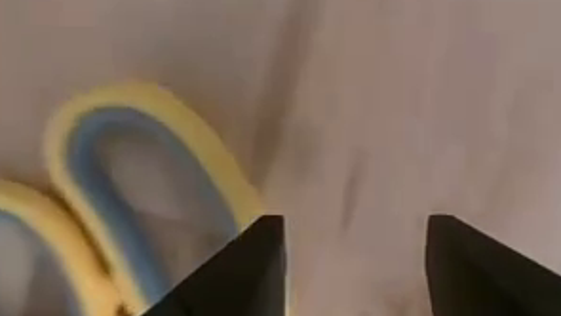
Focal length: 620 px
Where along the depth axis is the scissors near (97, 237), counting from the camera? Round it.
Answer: Around 13 cm
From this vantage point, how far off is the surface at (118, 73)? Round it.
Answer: Around 12 cm
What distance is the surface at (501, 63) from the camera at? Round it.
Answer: Around 12 cm
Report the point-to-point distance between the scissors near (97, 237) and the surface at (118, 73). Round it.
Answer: Around 3 cm
